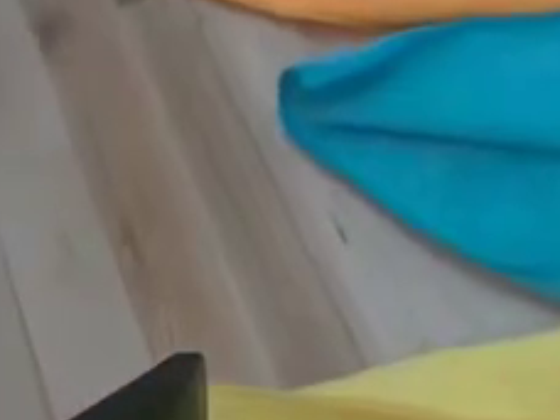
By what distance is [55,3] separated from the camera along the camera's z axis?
1.351 ft

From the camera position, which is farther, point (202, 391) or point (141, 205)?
point (141, 205)

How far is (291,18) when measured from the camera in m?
0.40

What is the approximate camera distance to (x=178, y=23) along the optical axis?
0.40m

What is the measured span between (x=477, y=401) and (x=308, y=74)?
0.15 meters

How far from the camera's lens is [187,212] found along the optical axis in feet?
1.16

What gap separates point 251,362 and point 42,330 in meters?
0.09

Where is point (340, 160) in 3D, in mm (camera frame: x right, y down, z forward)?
(27, -22, 356)

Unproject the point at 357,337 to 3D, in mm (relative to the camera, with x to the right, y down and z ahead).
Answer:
(32, 52, 324)

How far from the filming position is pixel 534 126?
352 mm

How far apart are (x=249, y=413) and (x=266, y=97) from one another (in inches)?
5.98

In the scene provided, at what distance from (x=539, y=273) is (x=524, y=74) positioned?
0.10 meters

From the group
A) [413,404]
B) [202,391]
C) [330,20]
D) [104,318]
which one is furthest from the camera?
[330,20]

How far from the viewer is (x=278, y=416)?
11.86 inches

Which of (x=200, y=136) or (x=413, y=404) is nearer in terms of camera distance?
(x=413, y=404)

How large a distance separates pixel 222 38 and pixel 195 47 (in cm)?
1.4

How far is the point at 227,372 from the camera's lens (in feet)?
1.06

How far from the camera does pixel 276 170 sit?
1.182 feet

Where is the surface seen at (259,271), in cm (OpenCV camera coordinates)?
(-0.8, 2.6, 34.0)

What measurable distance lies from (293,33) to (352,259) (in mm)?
122

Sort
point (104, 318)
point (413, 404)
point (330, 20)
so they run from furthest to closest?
1. point (330, 20)
2. point (104, 318)
3. point (413, 404)

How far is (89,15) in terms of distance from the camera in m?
0.41

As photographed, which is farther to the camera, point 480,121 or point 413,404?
point 480,121
